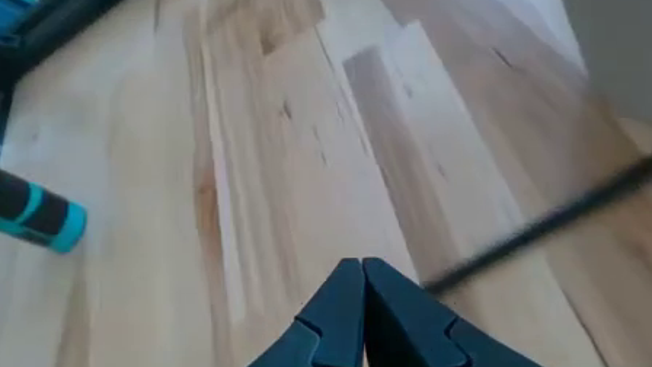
[request] Pick the farther one: the surface at (325, 69) or the surface at (101, 156). Use a full sentence.
[reply] Between the surface at (325, 69) and the surface at (101, 156), the one lying at greater depth is the surface at (101, 156).
[request] How much distance separates the camera from the surface at (2, 101) (cm)? Use a full sentence.
[reply] The range from the camera to the surface at (2, 101) is 45.2 centimeters.
[request] what depth is the surface at (434, 9) at
I need it in cm. Use a full sentence.
[reply] From the lens, the surface at (434, 9) is about 23.6 centimeters away.
[request] depth of the surface at (380, 297)
I need it in cm. Use a full sentence.
[reply] The distance between the camera and the surface at (380, 297) comes out to 8.1 centimeters.
[request] What's farther from the viewpoint: the surface at (224, 3) or the surface at (389, 229)? Use a full sentence.
[reply] Between the surface at (224, 3) and the surface at (389, 229), the object deeper in the scene is the surface at (224, 3).
